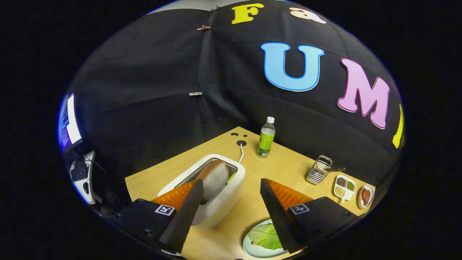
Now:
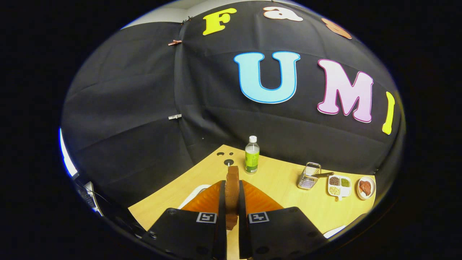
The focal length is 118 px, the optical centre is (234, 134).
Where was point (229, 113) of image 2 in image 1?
[250, 96]
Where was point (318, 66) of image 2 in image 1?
[341, 63]
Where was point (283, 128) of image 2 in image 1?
[301, 117]
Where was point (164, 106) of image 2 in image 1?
[187, 82]
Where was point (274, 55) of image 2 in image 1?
[300, 47]
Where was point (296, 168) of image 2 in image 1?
[307, 161]
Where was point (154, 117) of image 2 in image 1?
[175, 92]
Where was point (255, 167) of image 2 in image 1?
[267, 150]
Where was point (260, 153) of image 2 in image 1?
[274, 139]
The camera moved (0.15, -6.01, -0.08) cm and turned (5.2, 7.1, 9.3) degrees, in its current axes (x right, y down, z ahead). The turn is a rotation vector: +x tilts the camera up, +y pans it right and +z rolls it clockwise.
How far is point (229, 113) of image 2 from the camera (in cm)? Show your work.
Match in image 1: (250, 96)
Lens distortion: too large to triangulate
Depth by eye ≈ 70.6 cm
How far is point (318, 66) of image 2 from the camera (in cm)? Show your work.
Match in image 1: (341, 63)
Lens distortion: too large to triangulate
Depth by eye ≈ 34.0 cm
